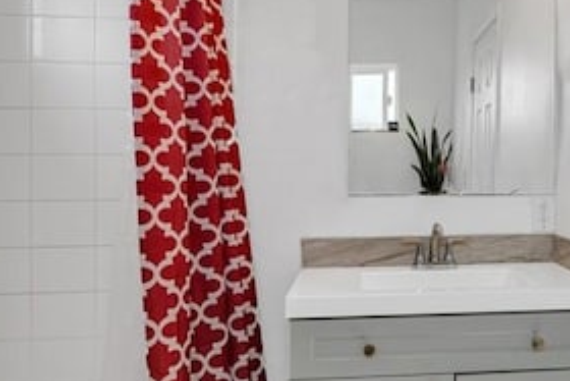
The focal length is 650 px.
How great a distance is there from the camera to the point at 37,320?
77.8 inches

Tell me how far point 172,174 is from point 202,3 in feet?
1.97

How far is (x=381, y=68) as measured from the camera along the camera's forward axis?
232cm

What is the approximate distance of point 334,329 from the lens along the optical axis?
1793 mm

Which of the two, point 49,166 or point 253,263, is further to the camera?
point 253,263

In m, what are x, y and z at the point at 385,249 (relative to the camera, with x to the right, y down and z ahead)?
(0.37, 0.21, 2.32)

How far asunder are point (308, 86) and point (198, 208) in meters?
0.63

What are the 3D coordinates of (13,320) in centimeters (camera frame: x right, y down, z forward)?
(-69, 35, 192)

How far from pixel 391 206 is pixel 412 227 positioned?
0.11 m

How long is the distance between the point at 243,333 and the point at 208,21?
1.00 m

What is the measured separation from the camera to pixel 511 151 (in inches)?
87.9

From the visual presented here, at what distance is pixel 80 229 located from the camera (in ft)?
6.49

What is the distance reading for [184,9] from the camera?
6.73 ft

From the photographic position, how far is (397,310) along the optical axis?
1759 millimetres

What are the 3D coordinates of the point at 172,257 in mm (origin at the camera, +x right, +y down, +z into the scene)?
(-279, 175, 1792)

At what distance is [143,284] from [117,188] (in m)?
0.30

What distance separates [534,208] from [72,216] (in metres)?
1.51

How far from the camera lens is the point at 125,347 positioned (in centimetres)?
186

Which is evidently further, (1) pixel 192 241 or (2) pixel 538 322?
(1) pixel 192 241

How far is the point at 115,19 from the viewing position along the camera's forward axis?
1.88 m
